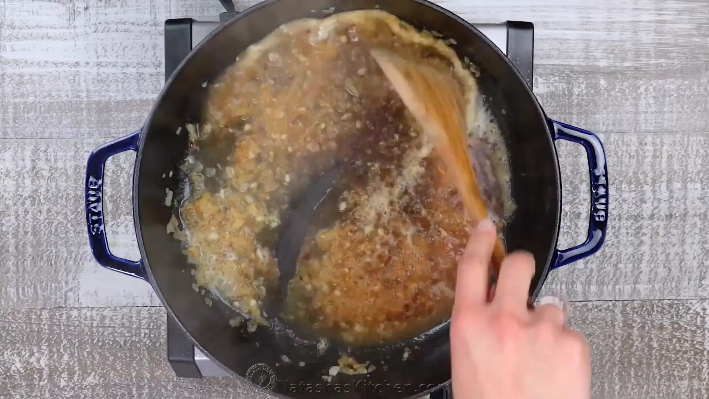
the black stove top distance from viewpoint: 49.4 cm.
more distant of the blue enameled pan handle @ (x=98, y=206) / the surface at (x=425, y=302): The surface at (x=425, y=302).
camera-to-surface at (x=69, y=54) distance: 54.8 cm.
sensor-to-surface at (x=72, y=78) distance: 54.8 cm.
